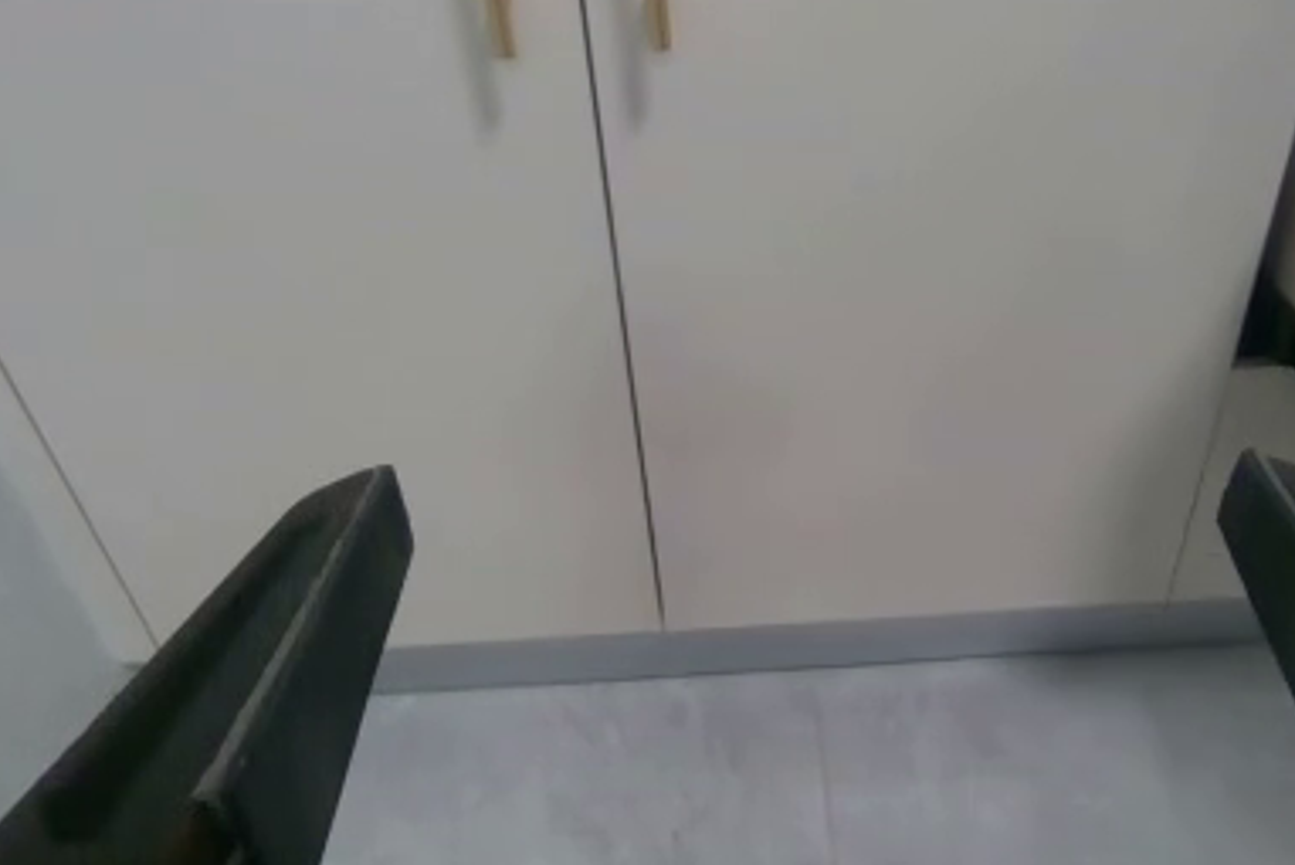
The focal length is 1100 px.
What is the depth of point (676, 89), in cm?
61.0
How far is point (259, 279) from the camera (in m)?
0.67
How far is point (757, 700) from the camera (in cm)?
98.2
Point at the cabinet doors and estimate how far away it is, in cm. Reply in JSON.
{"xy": [642, 262], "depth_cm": 67.9}
